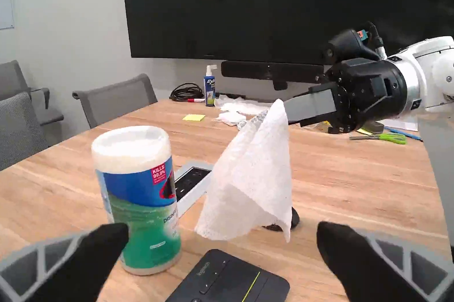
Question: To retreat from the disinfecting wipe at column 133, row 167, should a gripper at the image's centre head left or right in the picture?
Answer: right

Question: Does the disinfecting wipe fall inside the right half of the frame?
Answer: no

